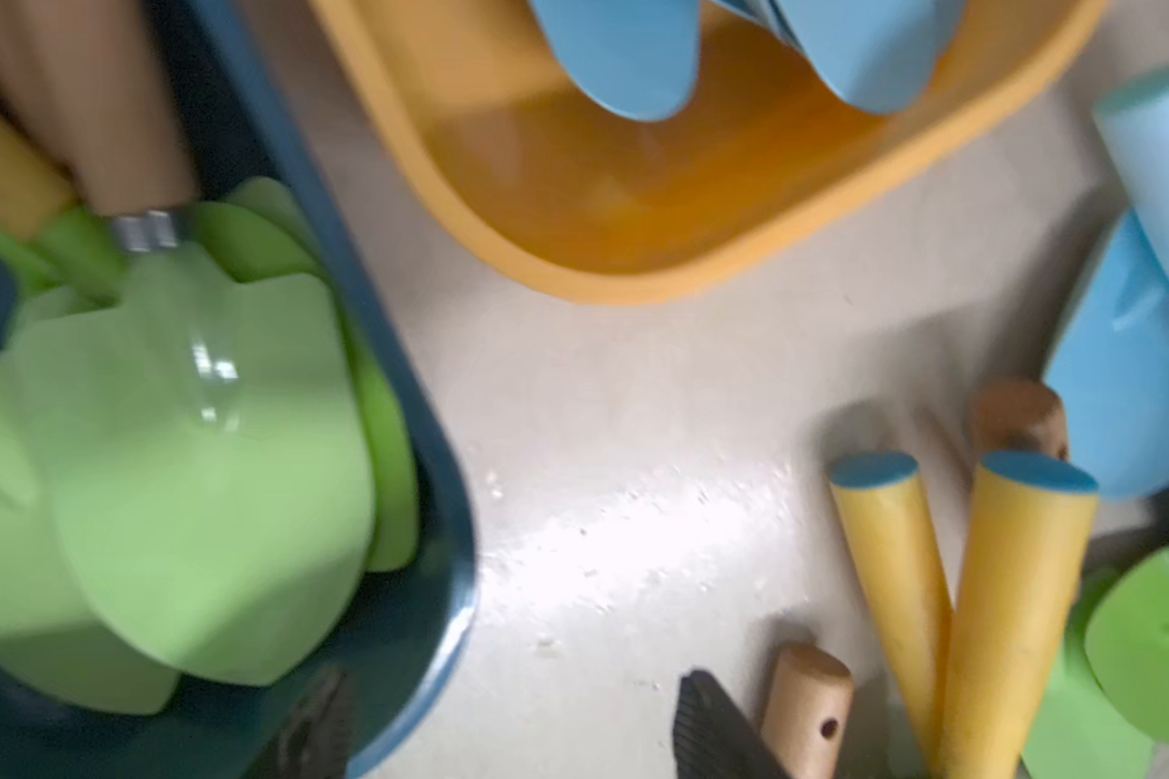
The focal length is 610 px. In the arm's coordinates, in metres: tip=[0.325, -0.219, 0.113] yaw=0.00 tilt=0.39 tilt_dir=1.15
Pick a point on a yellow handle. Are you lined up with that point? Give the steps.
Yellow handle: pixel (1035, 497)
Where the gripper would land: (478, 498)
Gap right in the picture ≈ 0.144 m
Gap up in the picture ≈ 0.007 m
Picture right, in the arm's axes = (cos(yaw), sin(yaw)) = (cos(0.00), sin(0.00)) = (1.000, 0.000)
Picture up, in the arm's axes = (-sin(yaw), cos(yaw)) = (0.000, 1.000)
Move = gap right * picture right + gap up * picture up = 0.144 * (1.000, 0.000) + 0.007 * (0.000, 1.000) = (0.144, 0.007) m
Target = tip + move = (0.325, -0.219) + (0.144, 0.007) = (0.469, -0.212) m
Length of the move = sqrt(0.144^2 + 0.007^2) = 0.144 m
Lined up (within 0.02 m)? 0.144 >= 0.02, so no
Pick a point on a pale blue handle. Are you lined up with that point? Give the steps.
Pale blue handle: pixel (1162, 119)
Where the gripper would land: (478, 498)
Gap right in the picture ≈ 0.189 m
Gap up in the picture ≈ 0.103 m
Picture right, in the arm's axes = (cos(yaw), sin(yaw)) = (cos(0.00), sin(0.00)) = (1.000, 0.000)
Picture up, in the arm's axes = (-sin(yaw), cos(yaw)) = (0.000, 1.000)
Move = gap right * picture right + gap up * picture up = 0.189 * (1.000, 0.000) + 0.103 * (0.000, 1.000) = (0.189, 0.103) m
Target = tip + move = (0.325, -0.219) + (0.189, 0.103) = (0.514, -0.116) m
Length of the move = sqrt(0.189^2 + 0.103^2) = 0.215 m
Lined up (within 0.02 m)? 0.215 >= 0.02, so no
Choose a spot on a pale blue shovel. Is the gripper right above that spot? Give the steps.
Pale blue shovel: pixel (1132, 376)
Where the gripper would land: (478, 498)
Gap right in the picture ≈ 0.223 m
Gap up in the picture ≈ 0.031 m
Picture right, in the arm's axes = (cos(yaw), sin(yaw)) = (cos(0.00), sin(0.00)) = (1.000, 0.000)
Picture up, in the arm's axes = (-sin(yaw), cos(yaw)) = (0.000, 1.000)
Move = gap right * picture right + gap up * picture up = 0.223 * (1.000, 0.000) + 0.031 * (0.000, 1.000) = (0.223, 0.031) m
Target = tip + move = (0.325, -0.219) + (0.223, 0.031) = (0.548, -0.188) m
Length of the move = sqrt(0.223^2 + 0.031^2) = 0.225 m
Lined up (within 0.02 m)? 0.225 >= 0.02, so no
